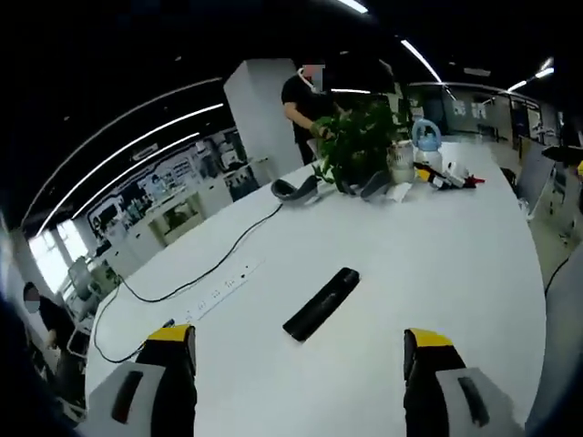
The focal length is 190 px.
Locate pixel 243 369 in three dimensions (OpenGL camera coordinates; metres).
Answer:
(-0.082, -0.201, -0.216)

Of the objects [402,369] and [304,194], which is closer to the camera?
[402,369]

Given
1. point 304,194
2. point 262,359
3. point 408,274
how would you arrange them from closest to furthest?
point 262,359 < point 408,274 < point 304,194

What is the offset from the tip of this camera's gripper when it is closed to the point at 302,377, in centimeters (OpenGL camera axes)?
(0.6, -13.5, -6.6)

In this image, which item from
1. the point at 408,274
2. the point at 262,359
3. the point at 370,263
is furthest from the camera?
the point at 370,263

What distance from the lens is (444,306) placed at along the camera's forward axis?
20.0 cm

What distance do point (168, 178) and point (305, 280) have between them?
13.248ft

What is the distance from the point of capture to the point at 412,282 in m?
0.259

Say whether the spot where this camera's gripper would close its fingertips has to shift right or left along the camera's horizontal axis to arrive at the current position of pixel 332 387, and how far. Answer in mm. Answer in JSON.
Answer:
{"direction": "right", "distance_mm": 41}

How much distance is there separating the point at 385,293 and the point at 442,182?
0.417 metres

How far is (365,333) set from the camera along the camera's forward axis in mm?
220

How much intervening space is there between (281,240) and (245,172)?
219.4cm

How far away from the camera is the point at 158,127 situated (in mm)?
2595

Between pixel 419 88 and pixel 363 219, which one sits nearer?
pixel 363 219

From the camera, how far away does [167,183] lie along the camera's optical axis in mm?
3114

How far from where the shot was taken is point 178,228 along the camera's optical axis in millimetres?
2051

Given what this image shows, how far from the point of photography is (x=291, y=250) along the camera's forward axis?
1.420 feet

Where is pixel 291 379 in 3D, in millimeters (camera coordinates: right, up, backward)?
(-11, -190, -191)

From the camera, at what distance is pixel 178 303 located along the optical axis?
14.76 inches

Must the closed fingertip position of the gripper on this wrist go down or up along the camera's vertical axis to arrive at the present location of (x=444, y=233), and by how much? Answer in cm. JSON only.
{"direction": "up", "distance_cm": 4.4}

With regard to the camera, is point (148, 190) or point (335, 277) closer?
point (335, 277)

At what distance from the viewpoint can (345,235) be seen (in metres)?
0.421

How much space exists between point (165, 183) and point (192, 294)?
381.6cm

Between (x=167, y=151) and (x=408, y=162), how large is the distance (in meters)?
4.142

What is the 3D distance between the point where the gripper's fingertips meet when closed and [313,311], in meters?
0.159

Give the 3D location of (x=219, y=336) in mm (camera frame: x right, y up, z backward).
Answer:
(-141, -185, -276)

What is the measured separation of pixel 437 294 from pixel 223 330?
35.6cm
